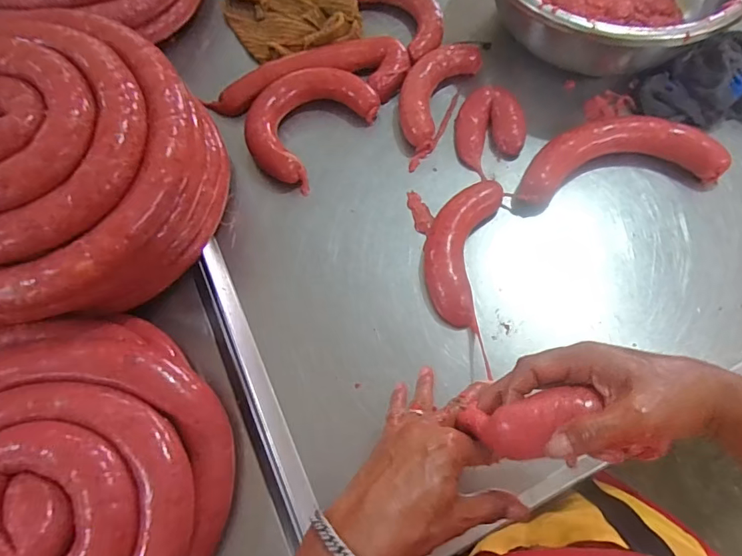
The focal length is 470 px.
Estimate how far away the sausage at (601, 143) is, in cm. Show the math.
Edge pixels: (515, 189), (730, 154)
Real span ≈ 26.5 cm
Apparent span = √((730 - 515)² + (189 - 154)²) = 218 px
Depth = focal length × real span / apparent span = 470 × 26.5 / 218 = 57.1 cm
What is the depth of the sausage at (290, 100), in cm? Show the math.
Edge pixels: (356, 75), (266, 175)
Real span ≈ 16.9 cm
Apparent span = √((356 - 266)² + (175 - 75)²) = 135 px
Depth = focal length × real span / apparent span = 470 × 16.9 / 135 = 58.8 cm
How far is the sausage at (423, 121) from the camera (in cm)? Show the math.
Edge pixels: (478, 47), (409, 170)
Real span ≈ 18.4 cm
Apparent span = √((478 - 409)² + (170 - 47)²) = 141 px
Depth = focal length × real span / apparent span = 470 × 18.4 / 141 = 61.3 cm
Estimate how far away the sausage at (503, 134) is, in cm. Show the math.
Edge pixels: (484, 86), (484, 178)
Real span ≈ 11.7 cm
Apparent span = 178 - 86 = 92 px
Depth = focal length × real span / apparent span = 470 × 11.7 / 92 = 59.8 cm
